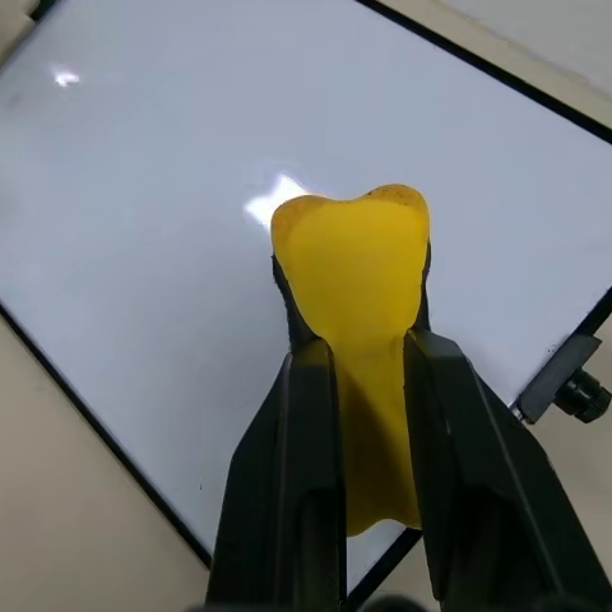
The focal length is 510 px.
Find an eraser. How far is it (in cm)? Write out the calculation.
Location: (349, 249)
Edges: (347, 199), (383, 519)
Apparent span = √((383 - 347)² + (519 - 199)²) = 322 px
True span ≈ 6.4 cm
Distance = focal length × true span / apparent span = 510 × 6.4 / 322 = 10.1 cm
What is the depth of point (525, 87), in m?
0.179
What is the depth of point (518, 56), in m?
0.195
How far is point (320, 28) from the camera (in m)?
0.198
